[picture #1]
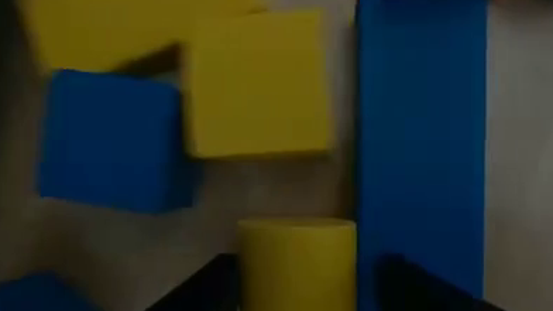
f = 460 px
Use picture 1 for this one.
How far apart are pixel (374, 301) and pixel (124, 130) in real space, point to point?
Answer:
6.8 cm
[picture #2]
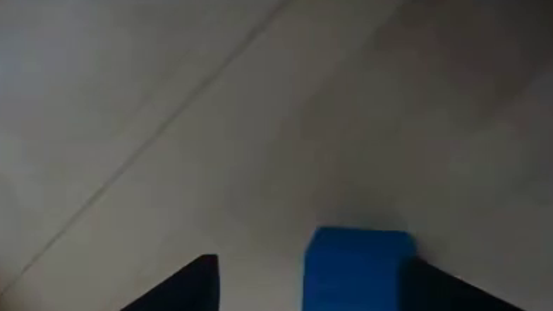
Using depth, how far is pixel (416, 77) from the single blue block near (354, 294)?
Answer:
6.4 cm
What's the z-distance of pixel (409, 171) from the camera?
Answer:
13.6 cm
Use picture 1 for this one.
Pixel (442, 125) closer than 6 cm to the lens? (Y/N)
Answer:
N
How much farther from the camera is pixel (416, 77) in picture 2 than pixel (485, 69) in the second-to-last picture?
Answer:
3.0 cm
